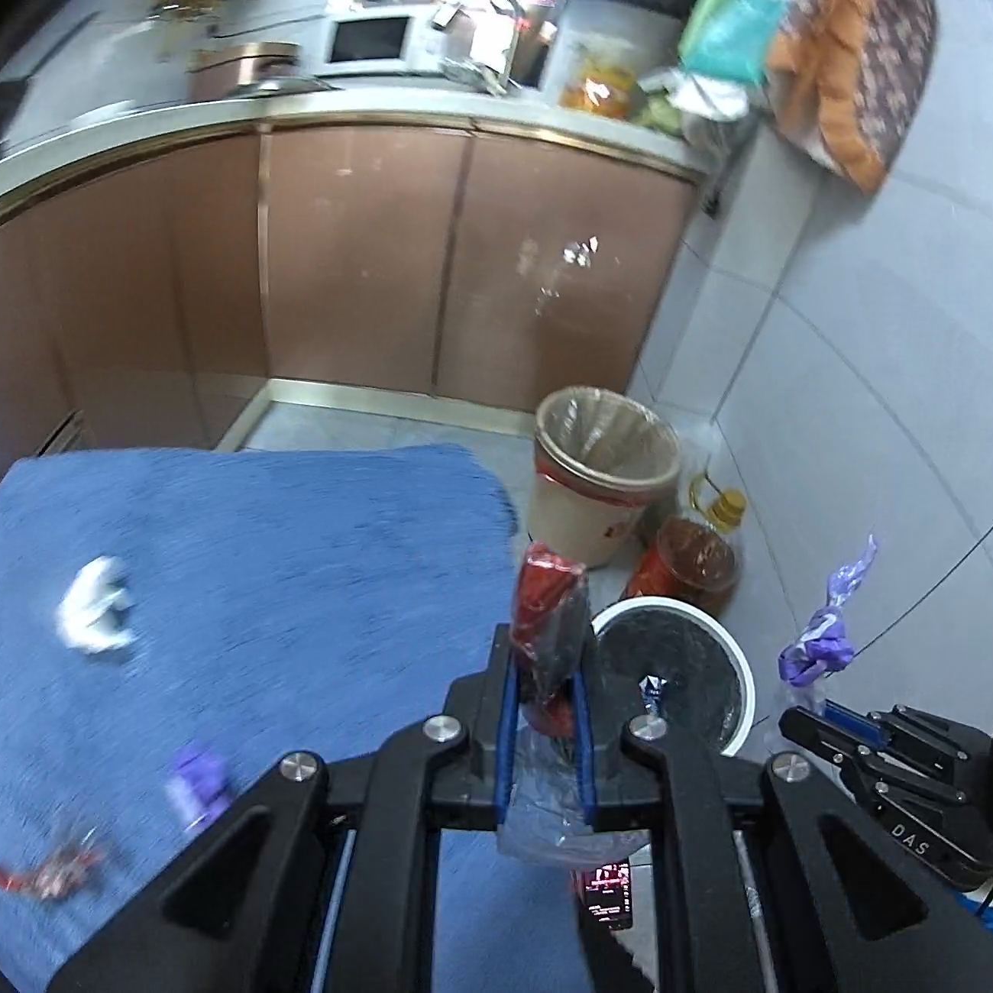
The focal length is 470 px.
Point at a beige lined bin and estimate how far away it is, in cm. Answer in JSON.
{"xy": [599, 490], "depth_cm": 75.9}
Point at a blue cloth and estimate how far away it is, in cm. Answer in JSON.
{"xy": [247, 581], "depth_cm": 28.5}
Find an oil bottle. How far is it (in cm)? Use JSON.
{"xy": [694, 566], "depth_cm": 72.2}
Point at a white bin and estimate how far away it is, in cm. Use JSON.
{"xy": [740, 671], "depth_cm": 56.1}
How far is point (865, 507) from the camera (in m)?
0.484
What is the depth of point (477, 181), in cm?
72.8
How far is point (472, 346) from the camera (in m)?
1.007
